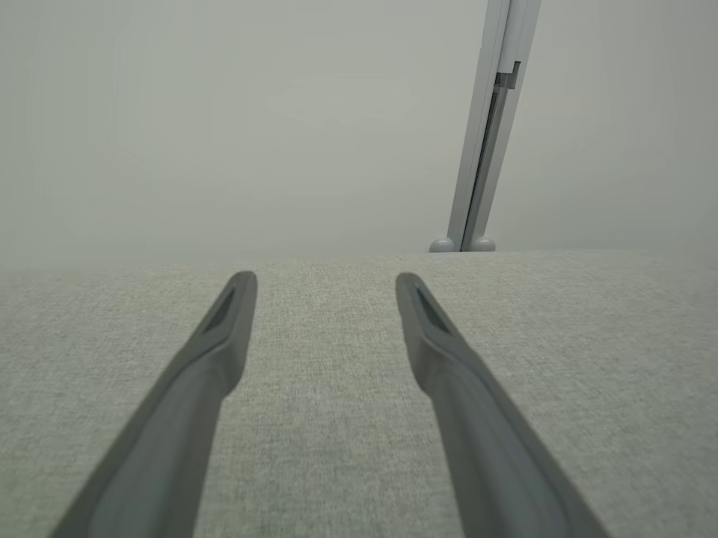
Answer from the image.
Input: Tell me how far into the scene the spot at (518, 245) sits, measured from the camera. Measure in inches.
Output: 25.3 inches or so.
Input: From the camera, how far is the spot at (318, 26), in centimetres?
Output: 44.5 centimetres or so.
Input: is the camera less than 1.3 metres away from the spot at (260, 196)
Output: yep
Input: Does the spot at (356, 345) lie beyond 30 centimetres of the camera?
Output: nope
